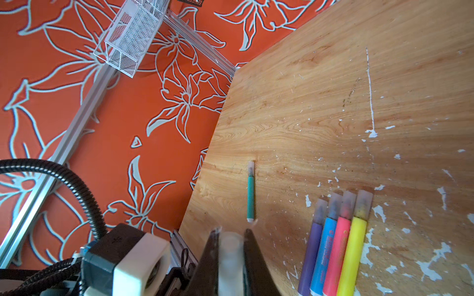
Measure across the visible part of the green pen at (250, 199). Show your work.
Physical size ≈ 14.1 cm
Edges: (250, 222), (251, 160)
Apparent size = √((251 − 250)² + (222 − 160)²) = 62 px
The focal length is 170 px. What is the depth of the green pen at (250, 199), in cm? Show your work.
Depth = focal length × physical size / apparent size = 170 × 14.1 / 62 = 38.7 cm
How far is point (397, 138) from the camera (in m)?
0.226
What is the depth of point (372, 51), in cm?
30.2
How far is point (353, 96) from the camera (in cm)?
29.7
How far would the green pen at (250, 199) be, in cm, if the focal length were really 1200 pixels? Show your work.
Depth = focal length × physical size / apparent size = 1200 × 14.1 / 62 = 272.9 cm
